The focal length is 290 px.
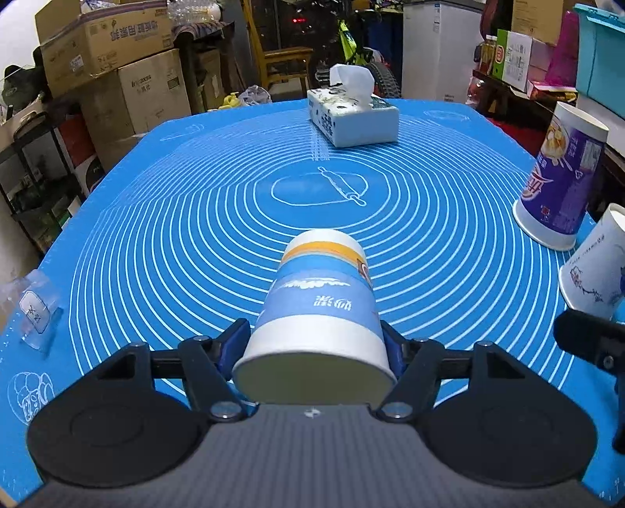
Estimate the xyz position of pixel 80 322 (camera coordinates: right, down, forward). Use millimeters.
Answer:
(-197, 57, 182)

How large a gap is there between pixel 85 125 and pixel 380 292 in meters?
1.184

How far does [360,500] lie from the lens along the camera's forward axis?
0.113 ft

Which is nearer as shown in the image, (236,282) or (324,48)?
(236,282)

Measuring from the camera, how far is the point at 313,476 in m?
0.040

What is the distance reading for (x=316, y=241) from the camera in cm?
15.3

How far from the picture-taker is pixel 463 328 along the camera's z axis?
0.167 meters

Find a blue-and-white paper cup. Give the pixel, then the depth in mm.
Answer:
(318, 301), 112 mm

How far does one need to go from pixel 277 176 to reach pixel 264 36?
2925mm

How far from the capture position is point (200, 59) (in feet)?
3.808

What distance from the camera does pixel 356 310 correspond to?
0.367 feet

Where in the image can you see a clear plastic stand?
(37, 313)

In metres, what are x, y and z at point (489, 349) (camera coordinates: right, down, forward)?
(0.060, 0.032, 0.082)

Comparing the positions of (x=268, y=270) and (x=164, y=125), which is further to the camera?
(x=164, y=125)

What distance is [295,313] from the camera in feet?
0.353

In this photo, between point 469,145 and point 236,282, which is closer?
point 236,282

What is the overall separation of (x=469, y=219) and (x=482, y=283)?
0.078 metres

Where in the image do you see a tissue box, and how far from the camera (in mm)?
[352, 117], 324 mm

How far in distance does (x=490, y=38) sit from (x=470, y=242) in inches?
47.01

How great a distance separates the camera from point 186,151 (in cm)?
39.8

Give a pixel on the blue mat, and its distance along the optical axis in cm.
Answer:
(195, 219), 26.7 cm
